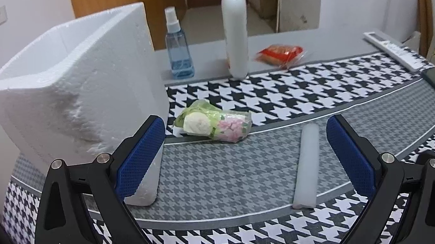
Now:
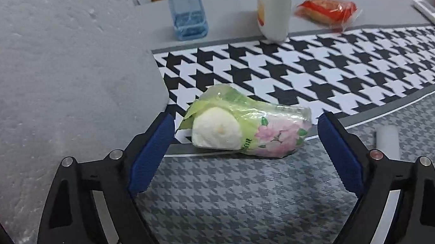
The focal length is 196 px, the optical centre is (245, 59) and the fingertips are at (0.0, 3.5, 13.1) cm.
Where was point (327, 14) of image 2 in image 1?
[278, 57]
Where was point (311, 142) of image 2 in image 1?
[256, 135]
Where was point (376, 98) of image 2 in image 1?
[307, 109]
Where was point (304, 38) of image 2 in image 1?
[259, 75]
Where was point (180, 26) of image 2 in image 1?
[176, 70]
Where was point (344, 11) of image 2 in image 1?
[289, 54]
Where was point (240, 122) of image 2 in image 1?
[209, 118]
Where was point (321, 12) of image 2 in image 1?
[274, 56]
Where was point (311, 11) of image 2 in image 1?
[266, 56]
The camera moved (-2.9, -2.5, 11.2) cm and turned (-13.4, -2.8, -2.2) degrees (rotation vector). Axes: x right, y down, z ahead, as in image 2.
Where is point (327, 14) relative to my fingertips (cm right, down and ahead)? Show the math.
Same point in image 1: (278, 57)
Lens distortion: too large to triangulate
Depth ~ 23.7 cm
Right of the camera ~ 10.9 cm
Down from the camera ~ -5.9 cm
Offset = (right, down, depth) - fingertips = (10.9, -5.9, 23.7) - (0.0, 3.5, 13.1) = (10.9, -9.4, 10.6) cm
Between the fingers? no
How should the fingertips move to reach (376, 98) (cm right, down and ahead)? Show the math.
Same point in image 1: (307, 109)
Lens distortion: too large to triangulate
Depth ~ 15.8 cm
Right of the camera ~ 12.9 cm
Down from the camera ~ 3.9 cm
Offset = (right, down, depth) - fingertips = (12.9, 3.9, 15.8) - (0.0, 3.5, 13.1) = (12.9, 0.4, 2.7) cm
Between the fingers? no
